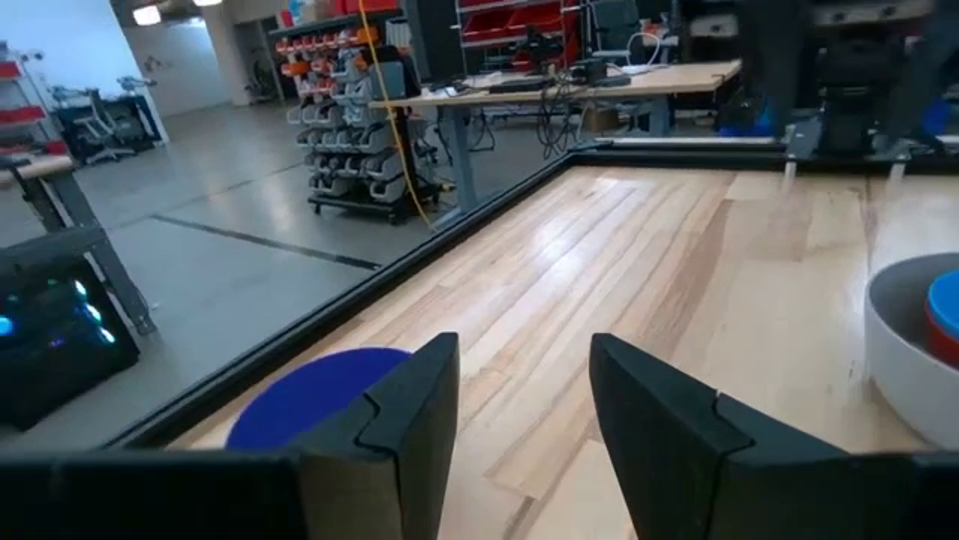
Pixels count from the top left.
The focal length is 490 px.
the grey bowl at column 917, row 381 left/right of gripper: right
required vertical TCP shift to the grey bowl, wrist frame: 6.8 cm down
